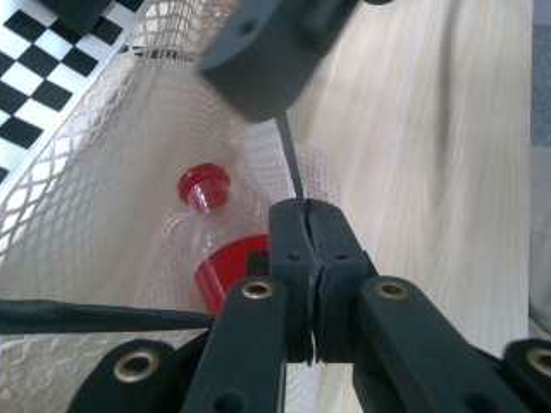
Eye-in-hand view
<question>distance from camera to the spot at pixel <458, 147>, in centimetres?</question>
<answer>34.1</answer>
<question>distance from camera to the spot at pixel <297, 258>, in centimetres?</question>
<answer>8.5</answer>
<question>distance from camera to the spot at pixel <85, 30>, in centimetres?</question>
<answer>12.0</answer>
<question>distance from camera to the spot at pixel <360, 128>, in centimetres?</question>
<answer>36.2</answer>
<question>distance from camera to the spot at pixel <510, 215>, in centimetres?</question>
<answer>30.5</answer>
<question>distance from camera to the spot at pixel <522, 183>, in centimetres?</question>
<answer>31.9</answer>
